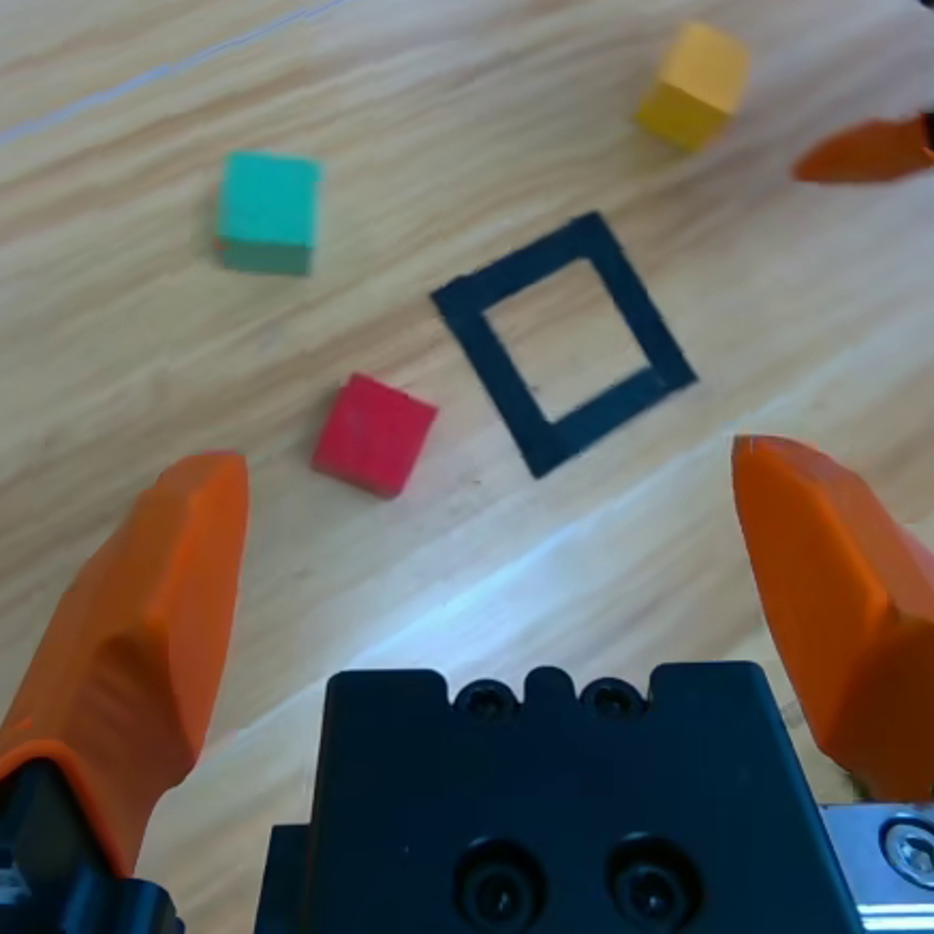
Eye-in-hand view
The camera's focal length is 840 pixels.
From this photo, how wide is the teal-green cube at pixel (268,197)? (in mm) Approximately 39 mm.
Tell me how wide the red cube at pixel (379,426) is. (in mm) Around 40 mm, I'd say.
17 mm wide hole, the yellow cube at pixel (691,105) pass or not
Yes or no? No.
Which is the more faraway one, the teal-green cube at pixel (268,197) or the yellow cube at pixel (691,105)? My answer is the yellow cube.
